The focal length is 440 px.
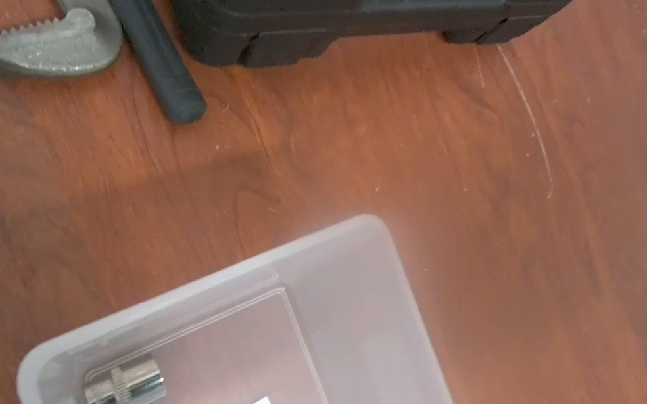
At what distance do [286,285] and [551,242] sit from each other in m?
0.195

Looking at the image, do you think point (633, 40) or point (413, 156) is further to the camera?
point (633, 40)

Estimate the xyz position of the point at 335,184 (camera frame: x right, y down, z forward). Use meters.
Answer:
(0.005, -0.006, 0.229)

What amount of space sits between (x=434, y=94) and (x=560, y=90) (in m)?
0.124

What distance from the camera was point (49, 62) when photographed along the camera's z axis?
0.172m

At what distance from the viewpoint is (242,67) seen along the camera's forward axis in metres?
0.219

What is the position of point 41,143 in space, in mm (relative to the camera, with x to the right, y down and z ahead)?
(-110, -20, 172)

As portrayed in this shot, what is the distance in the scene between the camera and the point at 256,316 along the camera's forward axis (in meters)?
0.189

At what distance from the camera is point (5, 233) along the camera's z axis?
0.517 ft

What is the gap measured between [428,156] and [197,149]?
0.436 ft

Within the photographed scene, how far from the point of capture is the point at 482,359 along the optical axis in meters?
0.244

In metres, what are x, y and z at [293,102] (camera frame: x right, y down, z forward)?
(-0.016, -0.045, 0.231)

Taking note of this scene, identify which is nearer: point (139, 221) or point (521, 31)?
point (139, 221)

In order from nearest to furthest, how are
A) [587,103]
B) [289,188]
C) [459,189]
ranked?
1. [289,188]
2. [459,189]
3. [587,103]

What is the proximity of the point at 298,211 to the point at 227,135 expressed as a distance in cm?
4.6

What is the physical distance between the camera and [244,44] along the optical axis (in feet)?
0.639

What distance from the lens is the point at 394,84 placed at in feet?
0.874

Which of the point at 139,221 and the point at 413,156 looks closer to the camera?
the point at 139,221

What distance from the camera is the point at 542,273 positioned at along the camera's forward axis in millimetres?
285

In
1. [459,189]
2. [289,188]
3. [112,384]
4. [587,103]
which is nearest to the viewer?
[112,384]

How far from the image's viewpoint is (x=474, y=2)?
24.4cm

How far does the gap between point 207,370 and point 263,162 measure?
0.306ft

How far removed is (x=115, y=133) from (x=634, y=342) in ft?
1.162
